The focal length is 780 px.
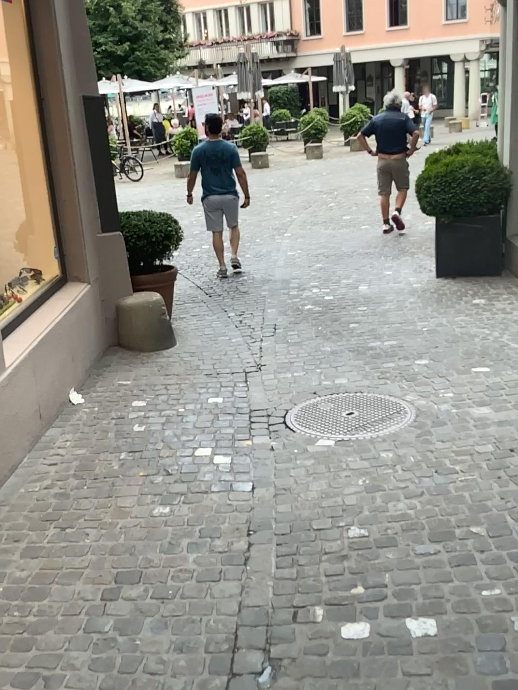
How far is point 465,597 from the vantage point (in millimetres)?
2651

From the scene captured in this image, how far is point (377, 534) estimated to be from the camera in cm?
311

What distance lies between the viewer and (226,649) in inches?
99.0

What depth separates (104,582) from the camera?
292 cm

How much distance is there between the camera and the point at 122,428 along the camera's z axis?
14.4 feet

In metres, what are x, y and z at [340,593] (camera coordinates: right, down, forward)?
(0.29, 0.87, 2.76)

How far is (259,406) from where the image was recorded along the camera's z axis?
4650 mm

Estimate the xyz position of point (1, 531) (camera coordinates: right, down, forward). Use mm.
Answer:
(-1064, 771, 3275)

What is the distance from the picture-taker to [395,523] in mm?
3173

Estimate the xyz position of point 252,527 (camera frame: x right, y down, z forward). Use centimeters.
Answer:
(-3, 76, 326)

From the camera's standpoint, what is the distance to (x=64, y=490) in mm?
3646

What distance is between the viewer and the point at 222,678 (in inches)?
93.6
